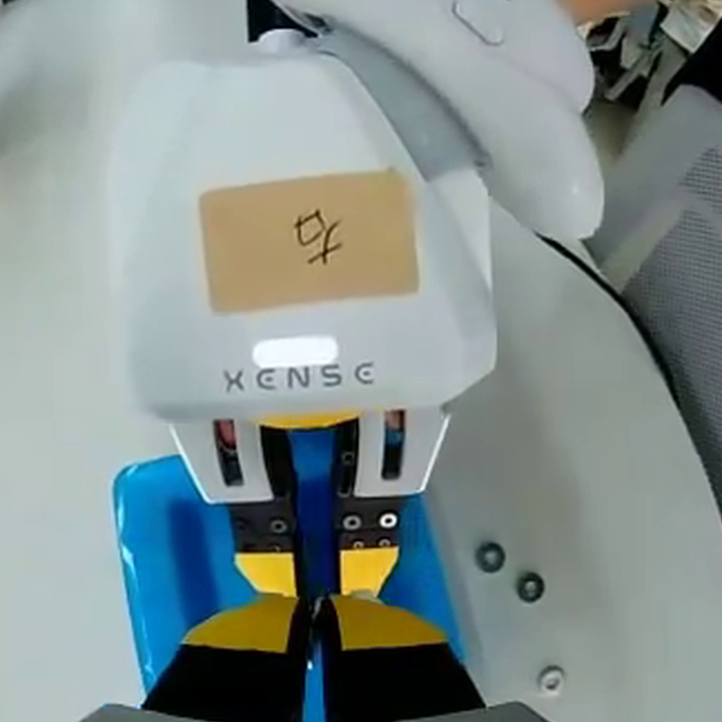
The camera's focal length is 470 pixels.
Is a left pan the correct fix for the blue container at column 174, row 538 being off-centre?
Yes
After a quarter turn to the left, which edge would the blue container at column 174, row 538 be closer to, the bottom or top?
Bottom
